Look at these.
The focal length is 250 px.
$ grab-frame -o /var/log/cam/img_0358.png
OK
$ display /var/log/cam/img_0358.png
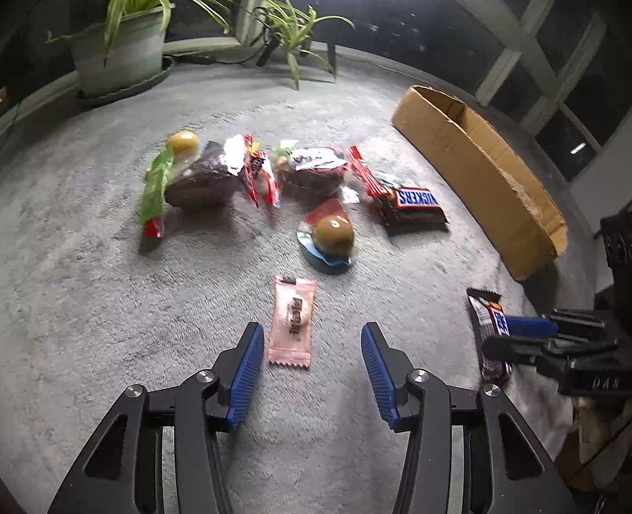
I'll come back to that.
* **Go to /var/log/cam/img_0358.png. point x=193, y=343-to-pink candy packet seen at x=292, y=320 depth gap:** 2 centimetres
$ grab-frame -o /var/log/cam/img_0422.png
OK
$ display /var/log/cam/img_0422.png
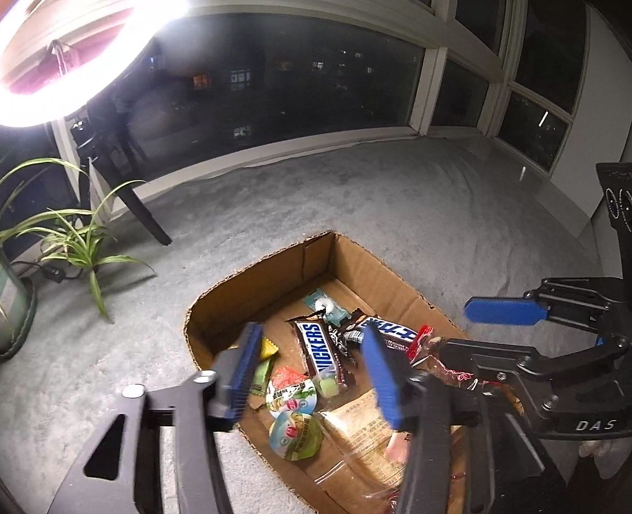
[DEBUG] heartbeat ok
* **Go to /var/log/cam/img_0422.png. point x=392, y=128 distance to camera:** 67 centimetres
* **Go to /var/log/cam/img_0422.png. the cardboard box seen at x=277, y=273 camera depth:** 23 centimetres
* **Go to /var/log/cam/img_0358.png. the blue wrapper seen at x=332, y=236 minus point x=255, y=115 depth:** -7 centimetres
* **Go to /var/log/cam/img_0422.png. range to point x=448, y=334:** 19 centimetres
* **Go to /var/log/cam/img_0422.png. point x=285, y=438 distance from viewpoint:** 14 centimetres
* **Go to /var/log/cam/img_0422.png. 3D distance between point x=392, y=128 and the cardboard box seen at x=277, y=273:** 66 centimetres
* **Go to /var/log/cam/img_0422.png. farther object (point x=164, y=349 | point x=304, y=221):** point x=304, y=221
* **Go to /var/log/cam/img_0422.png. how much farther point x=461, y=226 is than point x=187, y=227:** 6 centimetres
